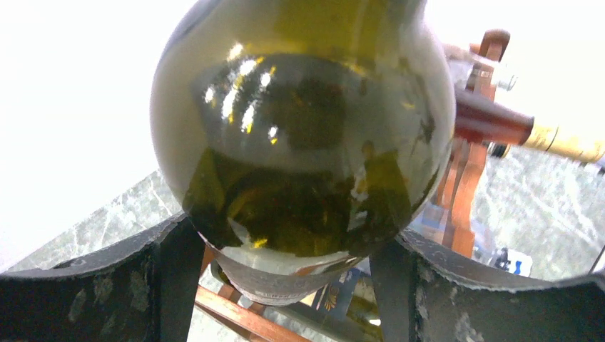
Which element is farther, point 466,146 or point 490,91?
point 490,91

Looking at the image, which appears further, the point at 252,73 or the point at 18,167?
the point at 18,167

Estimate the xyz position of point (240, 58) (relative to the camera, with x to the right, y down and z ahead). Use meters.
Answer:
(-0.013, -0.024, 0.064)

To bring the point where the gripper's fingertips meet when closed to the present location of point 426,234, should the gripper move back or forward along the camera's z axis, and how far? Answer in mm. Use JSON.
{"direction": "forward", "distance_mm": 145}

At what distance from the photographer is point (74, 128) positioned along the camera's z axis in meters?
0.529

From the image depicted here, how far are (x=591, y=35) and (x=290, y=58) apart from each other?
661 millimetres

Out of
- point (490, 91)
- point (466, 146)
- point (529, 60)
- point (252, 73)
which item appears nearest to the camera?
point (252, 73)

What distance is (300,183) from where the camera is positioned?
2.79 inches

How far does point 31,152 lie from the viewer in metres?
0.505

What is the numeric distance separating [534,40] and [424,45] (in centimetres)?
65.5

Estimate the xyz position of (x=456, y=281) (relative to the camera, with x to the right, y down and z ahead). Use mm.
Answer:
(31, 22, 62)

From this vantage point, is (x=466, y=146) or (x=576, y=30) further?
(x=576, y=30)

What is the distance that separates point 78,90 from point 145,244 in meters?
0.548

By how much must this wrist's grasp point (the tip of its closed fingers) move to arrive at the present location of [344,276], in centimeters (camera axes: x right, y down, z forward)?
(4.9, 8.5, 15.2)

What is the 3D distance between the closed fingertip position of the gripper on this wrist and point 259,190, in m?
0.078

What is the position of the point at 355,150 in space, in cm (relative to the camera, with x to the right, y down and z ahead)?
(1.2, -0.5, 6.8)

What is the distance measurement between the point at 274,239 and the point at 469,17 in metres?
0.704

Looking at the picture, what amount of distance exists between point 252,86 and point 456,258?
0.071 meters

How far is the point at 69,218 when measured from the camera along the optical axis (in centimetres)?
60.2

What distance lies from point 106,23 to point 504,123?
1.858ft

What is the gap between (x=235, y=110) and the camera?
0.066 m

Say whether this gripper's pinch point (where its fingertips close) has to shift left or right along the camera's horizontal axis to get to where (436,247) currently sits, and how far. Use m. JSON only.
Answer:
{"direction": "right", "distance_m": 0.047}

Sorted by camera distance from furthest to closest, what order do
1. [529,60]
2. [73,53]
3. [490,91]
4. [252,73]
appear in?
[529,60] > [73,53] > [490,91] > [252,73]

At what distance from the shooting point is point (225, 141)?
0.225 ft

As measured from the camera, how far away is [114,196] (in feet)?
2.106

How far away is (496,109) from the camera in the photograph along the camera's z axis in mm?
299

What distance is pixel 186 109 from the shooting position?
6.9 cm
